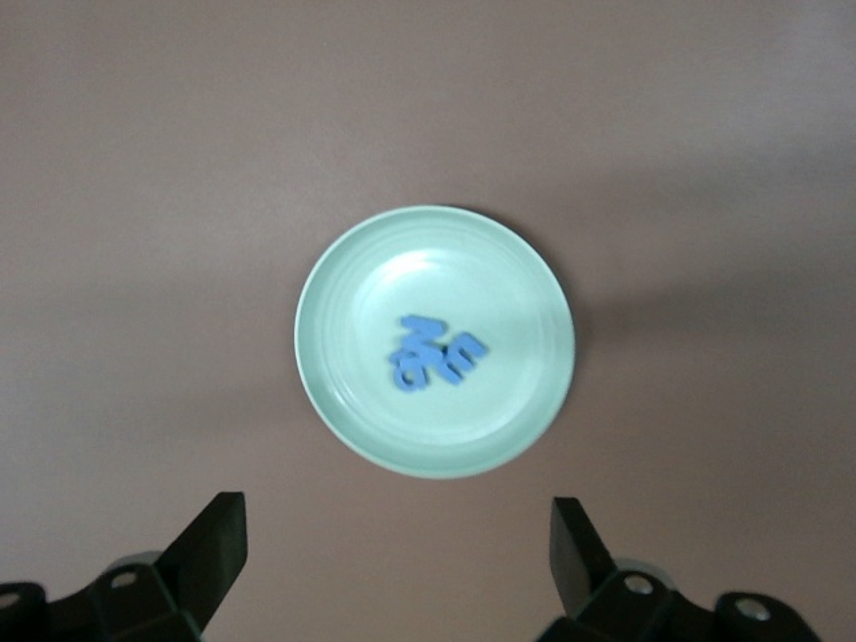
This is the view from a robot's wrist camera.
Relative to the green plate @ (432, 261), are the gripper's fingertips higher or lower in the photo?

lower

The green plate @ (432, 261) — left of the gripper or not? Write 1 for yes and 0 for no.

0

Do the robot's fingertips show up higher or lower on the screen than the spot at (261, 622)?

higher

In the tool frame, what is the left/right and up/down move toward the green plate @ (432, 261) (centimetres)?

right: 1.0, up: 9.0

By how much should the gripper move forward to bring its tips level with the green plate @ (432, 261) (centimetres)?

21.7

